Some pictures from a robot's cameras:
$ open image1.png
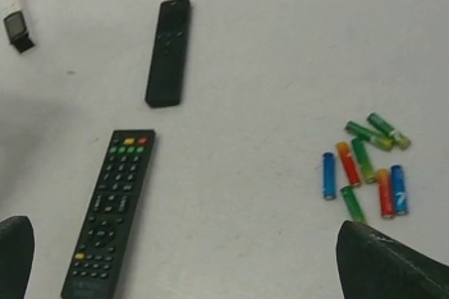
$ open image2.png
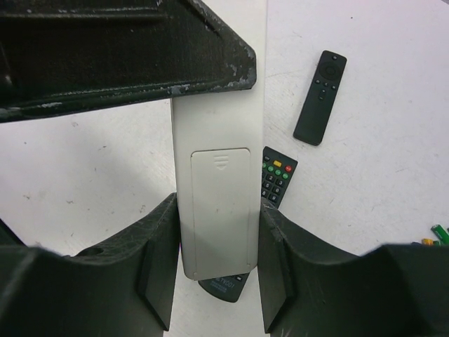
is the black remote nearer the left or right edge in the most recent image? Right.
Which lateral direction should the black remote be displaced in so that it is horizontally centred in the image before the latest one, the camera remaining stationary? Right.
